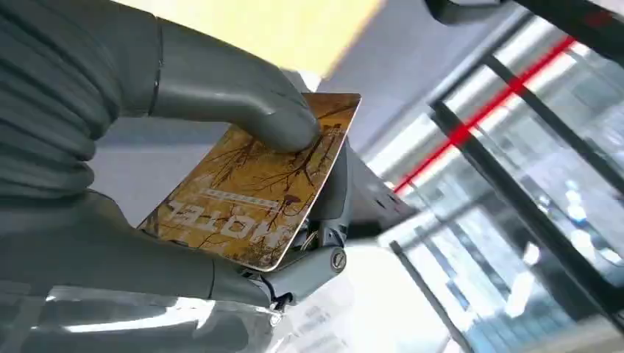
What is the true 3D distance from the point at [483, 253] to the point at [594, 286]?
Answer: Approx. 75 cm.
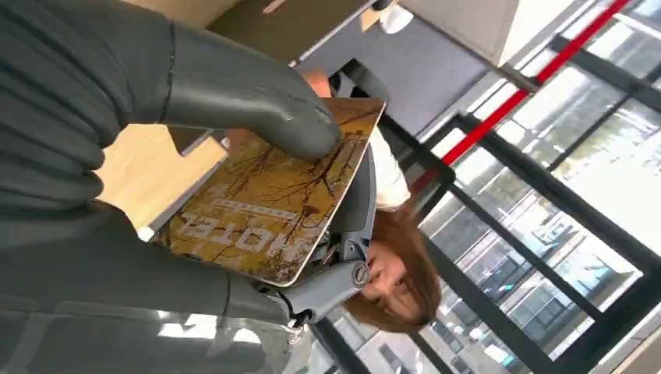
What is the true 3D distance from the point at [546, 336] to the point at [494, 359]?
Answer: Approx. 43 cm.
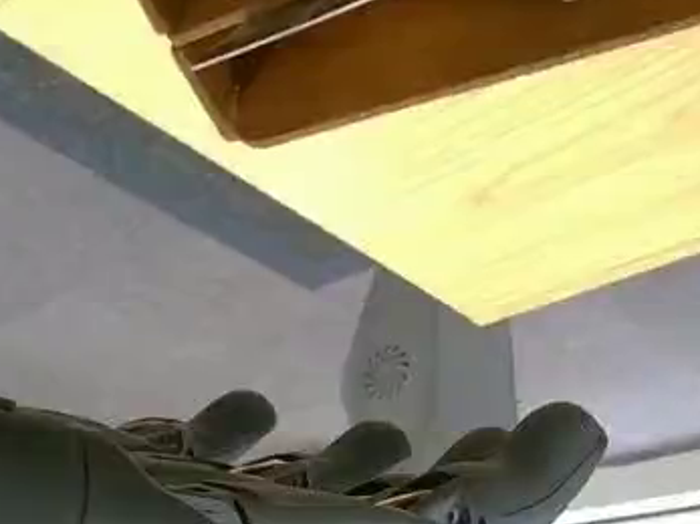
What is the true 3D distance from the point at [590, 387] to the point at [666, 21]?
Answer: Approx. 240 cm.
